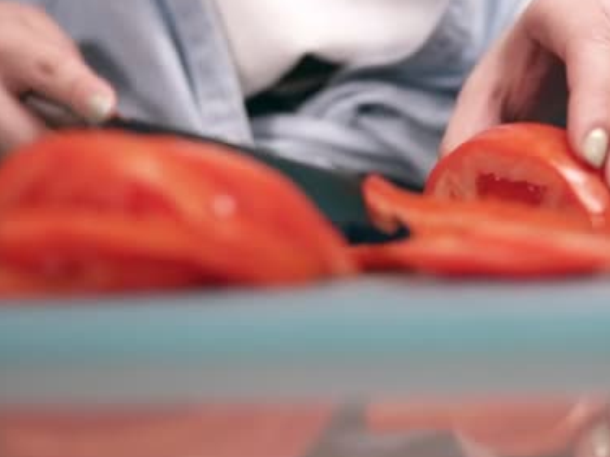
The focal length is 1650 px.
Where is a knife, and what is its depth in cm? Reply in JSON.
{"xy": [298, 173], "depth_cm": 62.0}
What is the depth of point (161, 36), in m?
0.784
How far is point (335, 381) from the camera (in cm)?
42.8
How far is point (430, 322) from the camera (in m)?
0.438
